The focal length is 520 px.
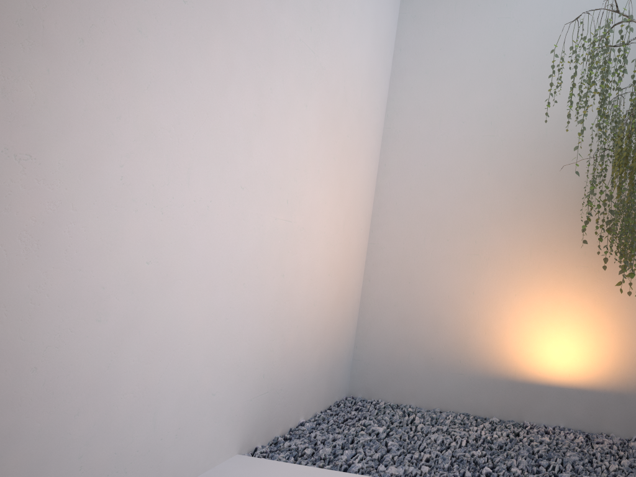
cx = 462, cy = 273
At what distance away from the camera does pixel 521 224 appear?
378cm

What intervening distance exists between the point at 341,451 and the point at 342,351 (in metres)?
1.05

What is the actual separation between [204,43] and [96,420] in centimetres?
131

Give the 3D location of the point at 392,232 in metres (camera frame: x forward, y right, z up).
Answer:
(3.91, -0.55, 0.31)

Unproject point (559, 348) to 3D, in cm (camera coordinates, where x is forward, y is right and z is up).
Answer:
(372, 68, -53)

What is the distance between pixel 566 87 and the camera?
12.4 feet

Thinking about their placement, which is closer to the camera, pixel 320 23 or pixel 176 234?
pixel 176 234

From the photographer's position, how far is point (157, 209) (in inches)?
68.5

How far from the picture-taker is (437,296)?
3846mm

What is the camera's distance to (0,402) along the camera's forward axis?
130cm

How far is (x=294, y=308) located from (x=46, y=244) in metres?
1.52

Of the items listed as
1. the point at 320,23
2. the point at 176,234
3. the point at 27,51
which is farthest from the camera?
the point at 320,23

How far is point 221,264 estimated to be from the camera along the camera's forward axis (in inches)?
84.0

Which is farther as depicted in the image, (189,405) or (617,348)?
(617,348)

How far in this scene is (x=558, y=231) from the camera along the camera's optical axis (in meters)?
3.75

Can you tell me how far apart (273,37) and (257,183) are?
2.11ft

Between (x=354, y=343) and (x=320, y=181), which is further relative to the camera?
(x=354, y=343)

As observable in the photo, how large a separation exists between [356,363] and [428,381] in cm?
56

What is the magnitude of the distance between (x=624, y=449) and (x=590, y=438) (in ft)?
0.85

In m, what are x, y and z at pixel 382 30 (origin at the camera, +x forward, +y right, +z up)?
(3.65, -0.61, 1.70)

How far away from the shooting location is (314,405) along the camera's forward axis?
3305 mm

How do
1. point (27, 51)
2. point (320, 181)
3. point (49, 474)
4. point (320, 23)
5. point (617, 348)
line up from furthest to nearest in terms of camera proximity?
point (617, 348), point (320, 181), point (320, 23), point (49, 474), point (27, 51)

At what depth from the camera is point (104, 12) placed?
4.75 ft
